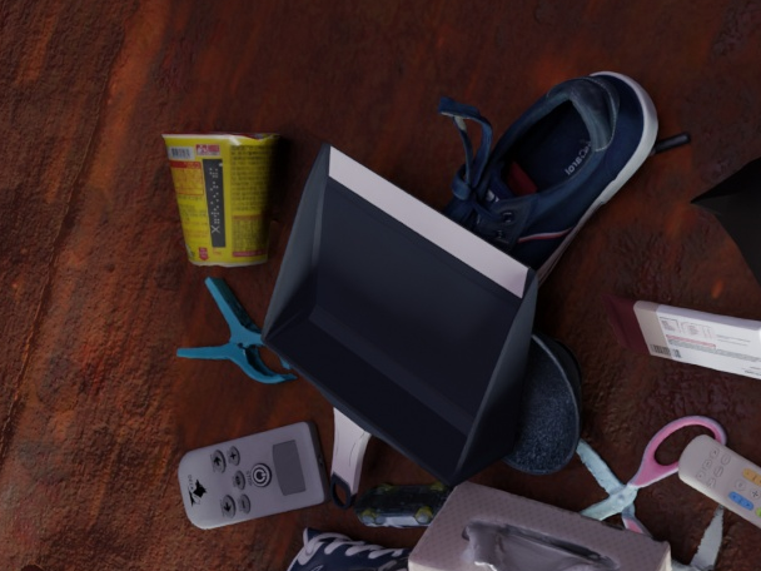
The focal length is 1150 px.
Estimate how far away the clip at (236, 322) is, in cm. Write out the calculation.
Edges: (183, 348), (289, 381)
True size across the view ≈ 10.0 cm
Apparent size = √((289 - 183)² + (381 - 348)²) = 111 px
Distance from the camera = focal length × true size / apparent size = 1150 × 10.0 / 111 = 103.6 cm
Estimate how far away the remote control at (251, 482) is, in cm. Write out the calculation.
Edges: (180, 495), (321, 460)
True size across the view ≈ 13.2 cm
Apparent size = √((321 - 180)² + (495 - 460)²) = 145 px
Distance from the camera = focal length × true size / apparent size = 1150 × 13.2 / 145 = 104.7 cm
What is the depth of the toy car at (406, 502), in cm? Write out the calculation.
Edges: (352, 506), (443, 504)
True size across the view ≈ 7.6 cm
Apparent size = √((443 - 352)² + (506 - 504)²) = 91 px
Distance from the camera = focal length × true size / apparent size = 1150 × 7.6 / 91 = 96.0 cm
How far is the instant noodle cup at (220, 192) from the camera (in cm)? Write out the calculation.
Edges: (221, 133), (221, 267)
True size across the view ≈ 11.6 cm
Apparent size = 267 - 133 = 134 px
Distance from the camera = focal length × true size / apparent size = 1150 × 11.6 / 134 = 99.6 cm
